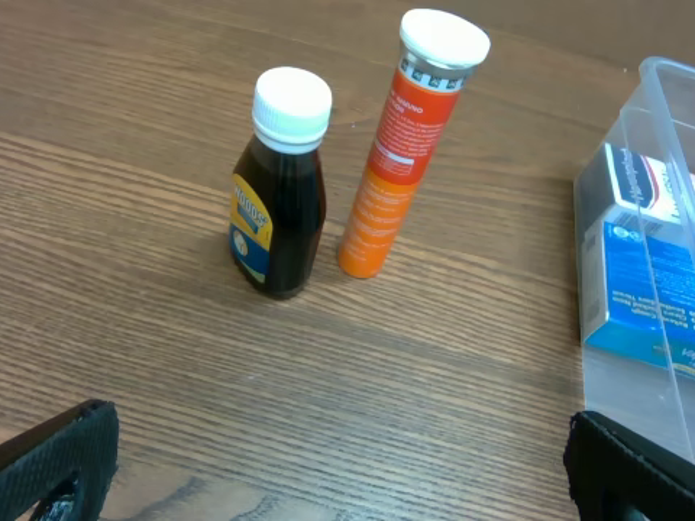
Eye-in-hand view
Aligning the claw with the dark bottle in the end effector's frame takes 25mm to the left and 13mm up.
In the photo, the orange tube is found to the right of the gripper.
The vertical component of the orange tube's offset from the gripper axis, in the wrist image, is 29mm up.
